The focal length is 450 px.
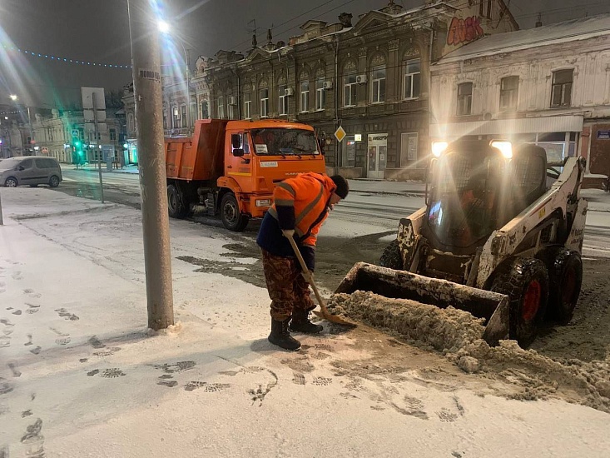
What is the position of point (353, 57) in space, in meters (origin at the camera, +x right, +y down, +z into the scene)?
(3.05, -10.79, 28.30)

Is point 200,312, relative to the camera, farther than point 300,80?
No

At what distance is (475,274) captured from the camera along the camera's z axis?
4344 millimetres

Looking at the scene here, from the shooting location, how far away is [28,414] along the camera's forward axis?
2678 millimetres

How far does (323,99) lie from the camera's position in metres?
30.7

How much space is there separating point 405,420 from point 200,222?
10.1 metres

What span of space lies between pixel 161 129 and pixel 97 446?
249 cm

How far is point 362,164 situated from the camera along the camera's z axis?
29.0 m

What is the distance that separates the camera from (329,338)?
4.10m

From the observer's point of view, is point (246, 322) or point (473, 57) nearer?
point (246, 322)

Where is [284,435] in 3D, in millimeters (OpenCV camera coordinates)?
(-117, 1163, 2531)

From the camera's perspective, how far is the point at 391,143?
2706cm

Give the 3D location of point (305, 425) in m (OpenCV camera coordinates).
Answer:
(0.00, 1.15, 2.63)

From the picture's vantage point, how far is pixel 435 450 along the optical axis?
7.93 feet

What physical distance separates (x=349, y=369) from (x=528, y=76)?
23003 mm

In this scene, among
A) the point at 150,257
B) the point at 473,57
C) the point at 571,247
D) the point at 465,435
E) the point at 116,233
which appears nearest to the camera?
the point at 465,435

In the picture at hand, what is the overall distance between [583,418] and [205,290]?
412cm

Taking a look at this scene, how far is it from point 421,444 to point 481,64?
81.1 feet

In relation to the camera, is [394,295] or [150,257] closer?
[150,257]

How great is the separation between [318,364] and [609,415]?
1945 mm

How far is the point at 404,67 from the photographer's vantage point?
85.5 ft

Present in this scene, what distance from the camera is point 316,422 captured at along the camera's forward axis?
266cm

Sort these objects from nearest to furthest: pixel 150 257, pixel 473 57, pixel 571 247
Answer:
1. pixel 150 257
2. pixel 571 247
3. pixel 473 57
